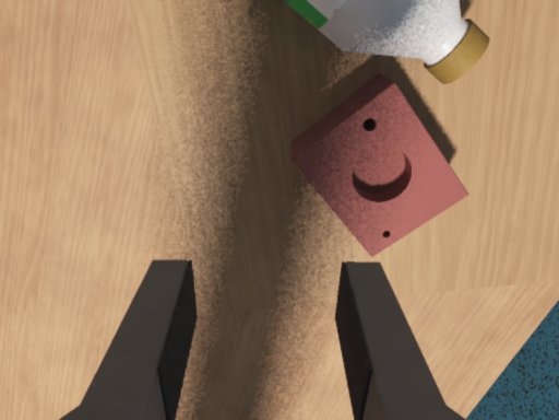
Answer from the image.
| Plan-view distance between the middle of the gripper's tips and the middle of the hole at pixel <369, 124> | 5.4 cm |
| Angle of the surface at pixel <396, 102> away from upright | 90 degrees |
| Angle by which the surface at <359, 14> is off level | 36 degrees |
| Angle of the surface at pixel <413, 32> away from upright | 50 degrees |
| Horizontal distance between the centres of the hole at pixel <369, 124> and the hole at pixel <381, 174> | 3.1 cm |
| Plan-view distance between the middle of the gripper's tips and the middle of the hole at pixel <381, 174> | 6.5 cm |
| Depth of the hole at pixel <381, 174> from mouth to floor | 1.4 cm |
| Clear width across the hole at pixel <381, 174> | 3.4 cm |
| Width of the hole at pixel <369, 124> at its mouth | 0.7 cm |
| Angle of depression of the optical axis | 65 degrees |
